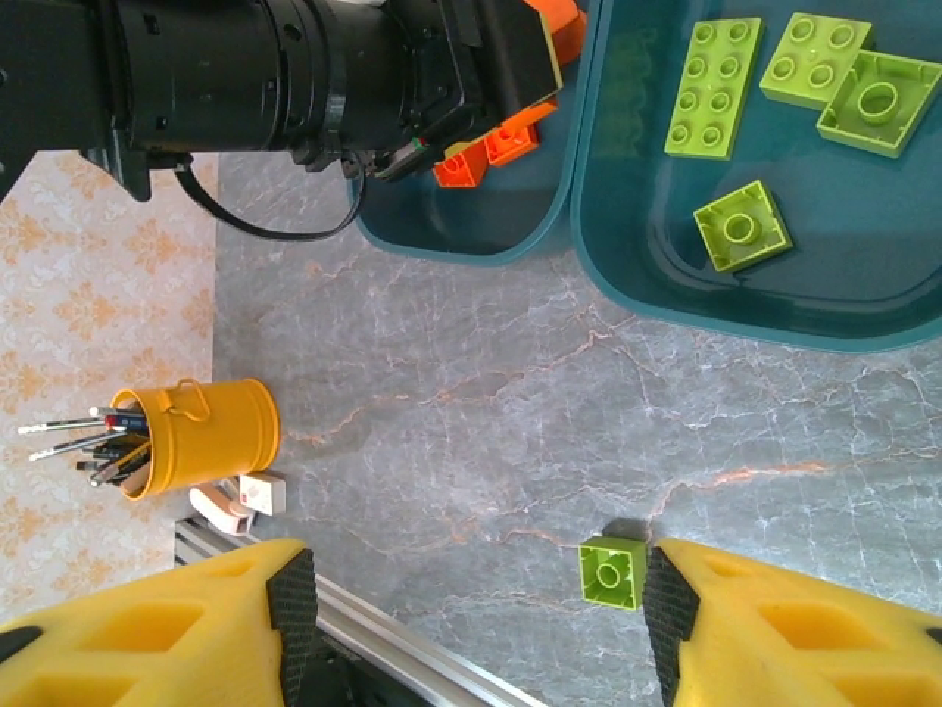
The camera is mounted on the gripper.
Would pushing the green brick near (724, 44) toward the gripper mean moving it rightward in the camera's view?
no
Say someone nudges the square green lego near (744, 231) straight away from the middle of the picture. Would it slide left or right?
right
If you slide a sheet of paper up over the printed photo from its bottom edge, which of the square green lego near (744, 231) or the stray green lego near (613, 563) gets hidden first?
the stray green lego
